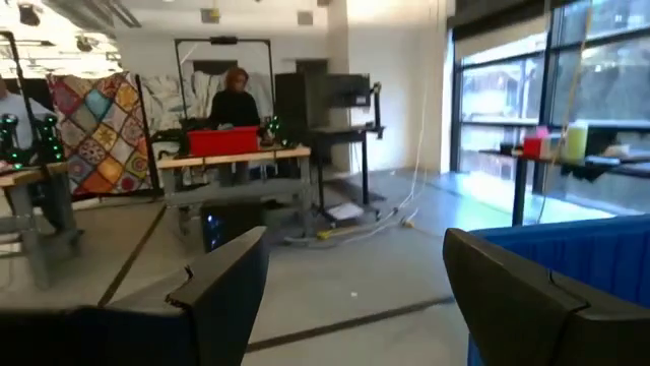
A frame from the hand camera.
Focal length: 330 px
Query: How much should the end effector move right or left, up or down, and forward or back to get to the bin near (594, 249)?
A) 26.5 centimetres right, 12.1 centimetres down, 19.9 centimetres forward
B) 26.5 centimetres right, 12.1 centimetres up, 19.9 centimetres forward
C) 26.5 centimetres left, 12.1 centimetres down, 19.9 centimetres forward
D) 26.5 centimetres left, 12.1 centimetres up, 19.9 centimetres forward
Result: A
